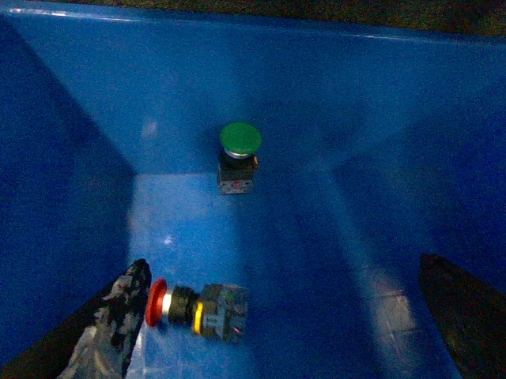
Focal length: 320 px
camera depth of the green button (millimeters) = 286
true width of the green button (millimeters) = 36
